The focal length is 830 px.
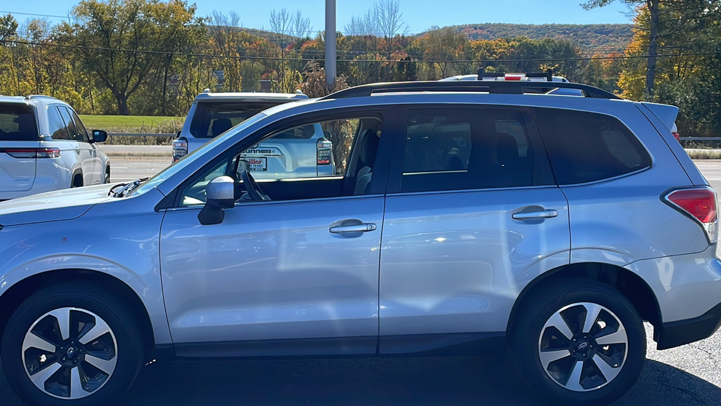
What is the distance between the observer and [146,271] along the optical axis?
4.50 meters

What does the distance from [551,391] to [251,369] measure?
200 centimetres

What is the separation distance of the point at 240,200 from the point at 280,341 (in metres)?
0.83

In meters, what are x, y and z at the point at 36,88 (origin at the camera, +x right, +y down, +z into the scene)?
(-25.60, -9.07, 65.12)

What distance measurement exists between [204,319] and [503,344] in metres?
1.71

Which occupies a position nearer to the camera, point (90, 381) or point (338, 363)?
point (90, 381)

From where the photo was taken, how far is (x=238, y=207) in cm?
463

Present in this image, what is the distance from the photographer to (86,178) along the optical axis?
10563 mm

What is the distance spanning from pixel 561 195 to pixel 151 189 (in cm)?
234

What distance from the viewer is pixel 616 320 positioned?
477 centimetres

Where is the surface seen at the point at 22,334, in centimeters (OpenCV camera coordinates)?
(-184, 71, 444)

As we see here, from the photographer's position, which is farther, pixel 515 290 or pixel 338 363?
pixel 338 363

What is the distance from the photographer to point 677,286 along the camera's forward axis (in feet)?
15.9

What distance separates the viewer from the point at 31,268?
4.46m

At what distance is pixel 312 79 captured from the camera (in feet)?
53.6

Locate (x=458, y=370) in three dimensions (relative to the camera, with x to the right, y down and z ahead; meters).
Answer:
(0.66, 1.13, 5.60)

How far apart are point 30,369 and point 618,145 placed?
142 inches

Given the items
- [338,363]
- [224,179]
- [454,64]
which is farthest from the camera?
[454,64]

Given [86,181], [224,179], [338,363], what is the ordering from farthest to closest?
[86,181] > [338,363] > [224,179]

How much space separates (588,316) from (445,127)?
4.51 feet

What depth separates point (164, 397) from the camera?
494 centimetres

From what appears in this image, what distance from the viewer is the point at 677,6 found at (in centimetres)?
6098

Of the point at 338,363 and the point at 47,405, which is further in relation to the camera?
the point at 338,363
